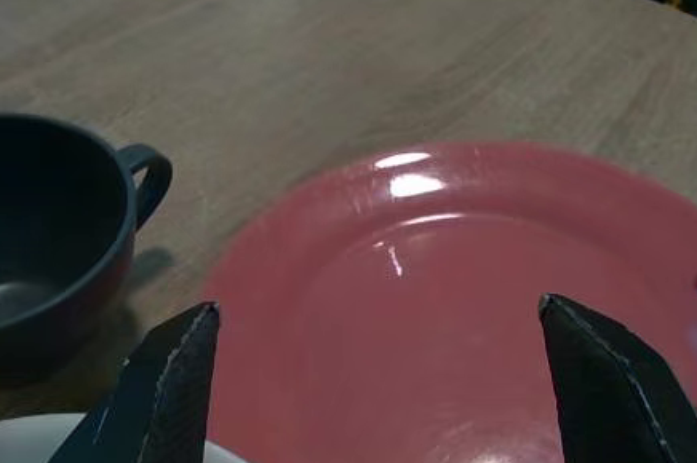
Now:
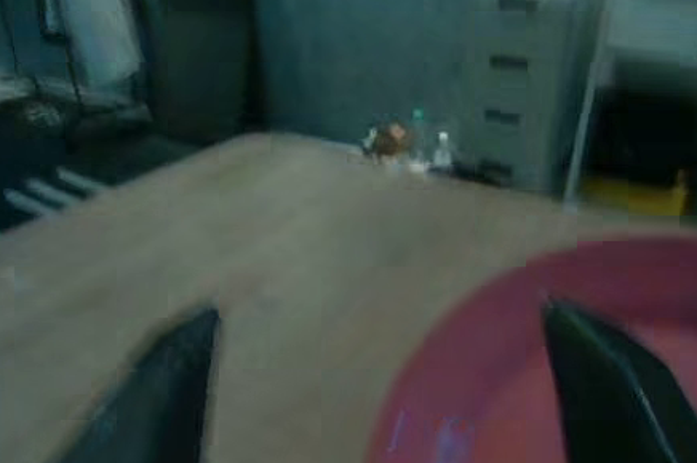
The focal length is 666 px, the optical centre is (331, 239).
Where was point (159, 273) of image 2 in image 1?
out of view
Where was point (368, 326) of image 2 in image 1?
[313, 43]
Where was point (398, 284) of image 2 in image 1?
[354, 11]
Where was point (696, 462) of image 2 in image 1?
on the gripper
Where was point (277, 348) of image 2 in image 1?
[213, 49]
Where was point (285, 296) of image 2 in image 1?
[230, 3]
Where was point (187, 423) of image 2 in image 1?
on the gripper
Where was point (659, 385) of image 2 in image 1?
on the gripper
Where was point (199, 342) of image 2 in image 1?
on the gripper
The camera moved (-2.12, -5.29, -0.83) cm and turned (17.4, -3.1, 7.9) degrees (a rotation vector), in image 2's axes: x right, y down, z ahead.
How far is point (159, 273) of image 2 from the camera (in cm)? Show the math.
Same point in image 1: out of view, so can't triangulate
Depth ≈ 53.5 cm
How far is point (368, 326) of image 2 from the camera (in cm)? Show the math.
Same point in image 1: (313, 43)
Lens distortion: small
Corrected for the turn = (313, 43) rotated by (-17.4, 3.1, -7.9) degrees = (337, 252)
Parallax in y = 252 - 326 = -74 px
Pixels from centre = 252 - 239 = 13 px
Depth = (focal length * move down - pixels from centre * move ahead) / parallax = (666 * (-5.29) - 13 * (-0.83)) / (-74) = (-3523.14 - (-10.79)) / (-74) = -3512.35 / (-74) = 47.5 cm
